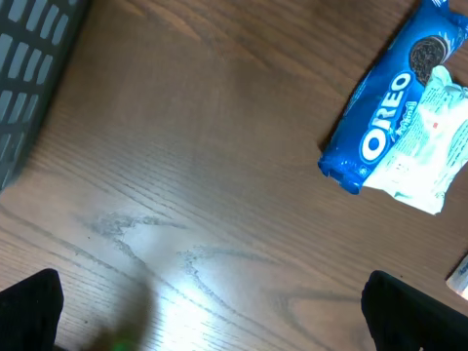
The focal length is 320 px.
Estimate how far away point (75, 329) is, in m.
0.36
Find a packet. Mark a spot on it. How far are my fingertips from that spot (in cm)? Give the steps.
Where the fingertips would meet: at (206, 288), depth ≈ 9.5 cm
Packet: at (438, 29), depth ≈ 28.1 cm
Forward = object depth − fingertip depth = 28.1 − 9.5 = 18.6 cm
Right of the fingertips ≈ 20.6 cm
Down from the fingertips ≈ -16.6 cm
Straight-line distance = √(forward² + right² + down²) = √(18.6² + 20.6² + (-16.6)²) = 32.3 cm
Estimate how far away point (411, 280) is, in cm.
34.8
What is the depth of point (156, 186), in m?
0.34
